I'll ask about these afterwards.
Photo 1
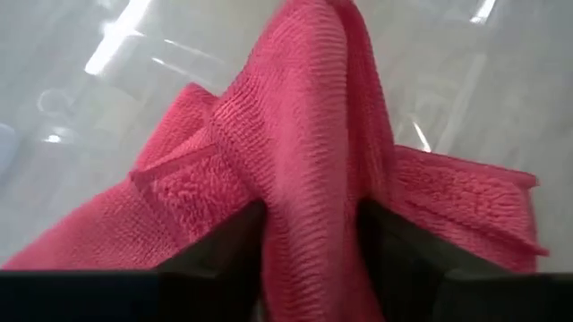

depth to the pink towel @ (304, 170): 3.2in
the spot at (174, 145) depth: 4.4in
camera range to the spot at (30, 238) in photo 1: 5.2in
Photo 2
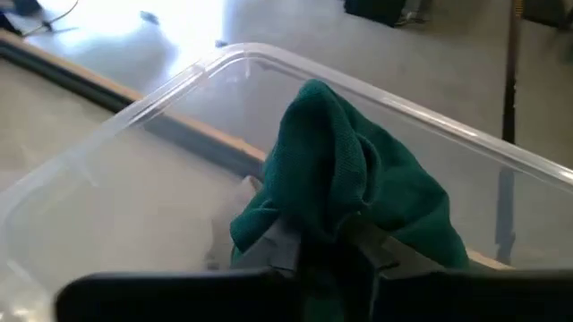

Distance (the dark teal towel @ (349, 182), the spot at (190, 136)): 11.7in
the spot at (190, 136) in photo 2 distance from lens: 13.6in
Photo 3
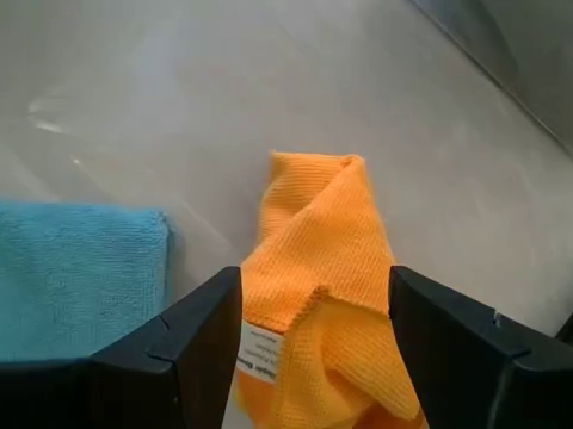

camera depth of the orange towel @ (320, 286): 6.5in
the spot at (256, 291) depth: 6.6in
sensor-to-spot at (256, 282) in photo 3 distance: 6.7in
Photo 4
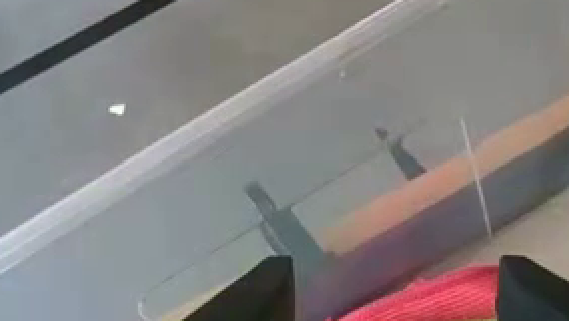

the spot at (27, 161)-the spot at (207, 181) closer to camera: The spot at (207, 181)
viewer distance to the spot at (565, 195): 11.7in
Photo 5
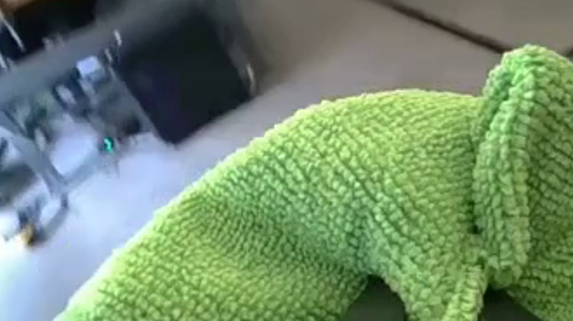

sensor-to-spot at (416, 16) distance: 119.2in
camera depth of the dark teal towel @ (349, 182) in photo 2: 3.2in
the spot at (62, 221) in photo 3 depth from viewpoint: 7.7in
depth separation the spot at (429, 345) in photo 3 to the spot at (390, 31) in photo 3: 6.6in
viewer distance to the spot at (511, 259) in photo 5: 3.5in
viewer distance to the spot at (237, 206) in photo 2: 11.3in
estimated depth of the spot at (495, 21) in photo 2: 112.4in
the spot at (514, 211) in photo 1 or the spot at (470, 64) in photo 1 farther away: The spot at (470, 64) in photo 1
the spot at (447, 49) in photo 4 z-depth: 7.8in
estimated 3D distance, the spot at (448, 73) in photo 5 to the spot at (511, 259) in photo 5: 97.6in
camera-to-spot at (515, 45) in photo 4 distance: 8.2in
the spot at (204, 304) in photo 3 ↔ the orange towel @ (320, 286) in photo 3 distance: 3.6in
